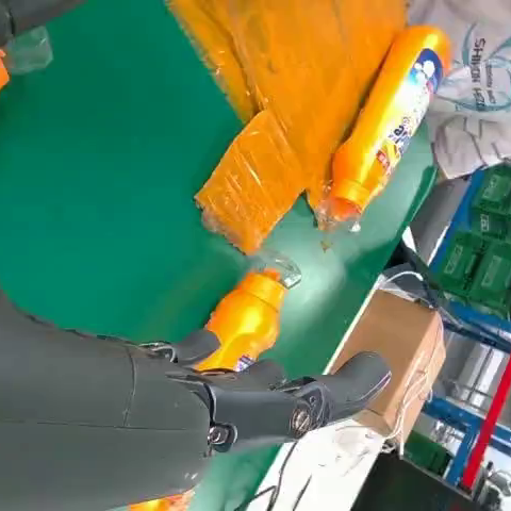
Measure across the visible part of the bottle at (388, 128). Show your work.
Actual span ~ 7.2 cm
Edges: (359, 114), (409, 139)
Span in the image = sqrt((409 - 359)**2 + (139 - 114)**2) = 56 px
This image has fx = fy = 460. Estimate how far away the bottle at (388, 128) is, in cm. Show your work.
Distance = focal length * actual span / span in the image = 460 * 7.2 / 56 = 59.1 cm
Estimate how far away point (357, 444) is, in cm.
102.0
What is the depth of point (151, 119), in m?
0.382
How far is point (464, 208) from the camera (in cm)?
269.4
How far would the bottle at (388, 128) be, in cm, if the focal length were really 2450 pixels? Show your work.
Distance = focal length * actual span / span in the image = 2450 * 7.2 / 56 = 315.0 cm
